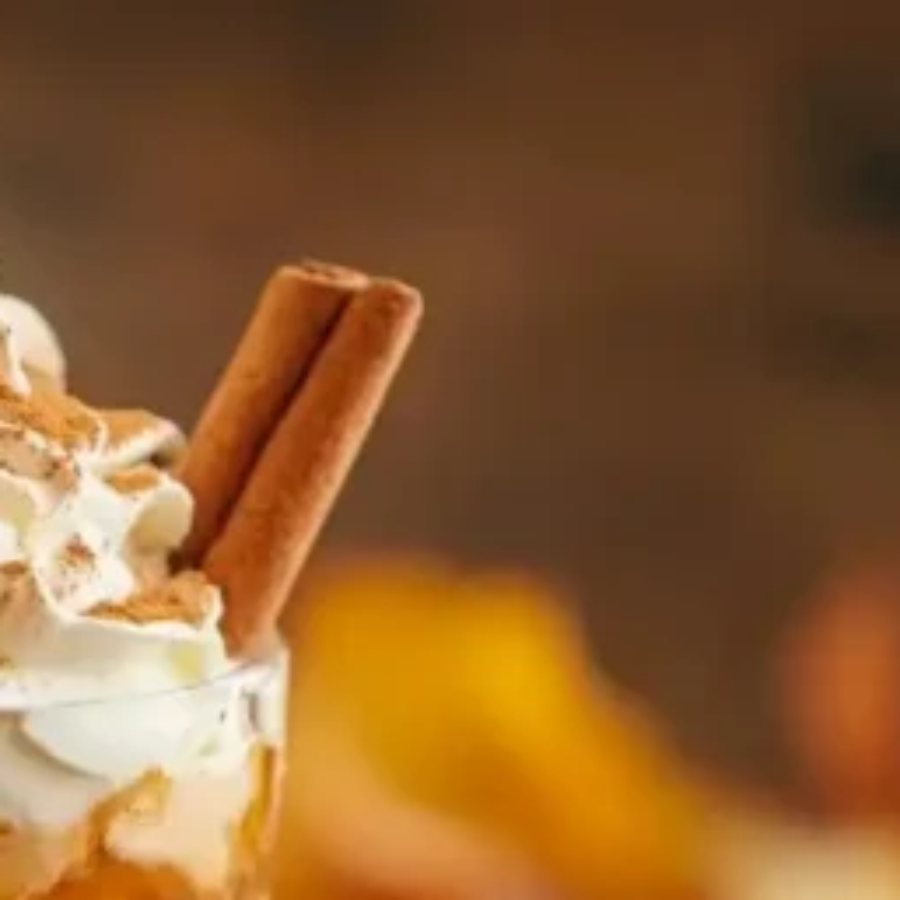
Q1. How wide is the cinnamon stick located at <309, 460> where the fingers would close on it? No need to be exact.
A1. 8 millimetres

